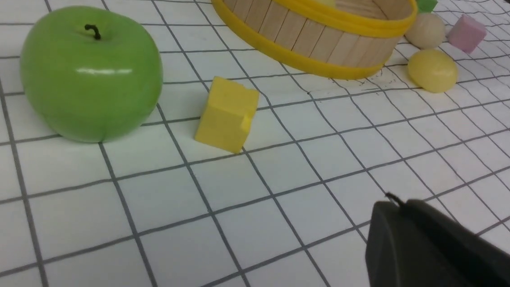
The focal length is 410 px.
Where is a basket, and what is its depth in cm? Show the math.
Position in the image: (333, 42)
Edges: (223, 20), (414, 20)
Span in the image = 414 − 223 = 191 px
Real span ≈ 18.8 cm
Distance = focal length × real span / span in the image = 410 × 18.8 / 191 = 40.4 cm
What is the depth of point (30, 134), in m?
0.243
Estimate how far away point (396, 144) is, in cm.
35.8
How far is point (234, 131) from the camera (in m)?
0.275
